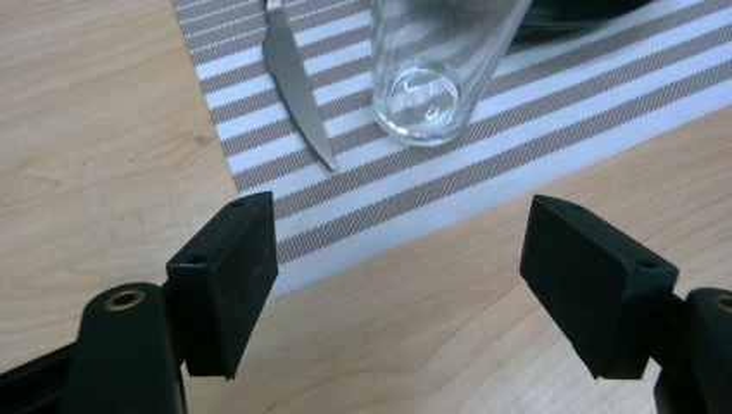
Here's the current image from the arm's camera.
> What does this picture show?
It shows an open black gripper over a wooden table where a knife and a clear glass rest on a striped placemat.
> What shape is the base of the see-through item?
Round
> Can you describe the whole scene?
A light wooden surface is seen from above, with a striped grey and white placemat across the upper part. A metal knife and a clear drinking glass are on the mat, and part of a dark object shows at the top edge. Two black gripper fingers reach in from the lower left and lower right.
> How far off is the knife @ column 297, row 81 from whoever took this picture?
8.6 inches
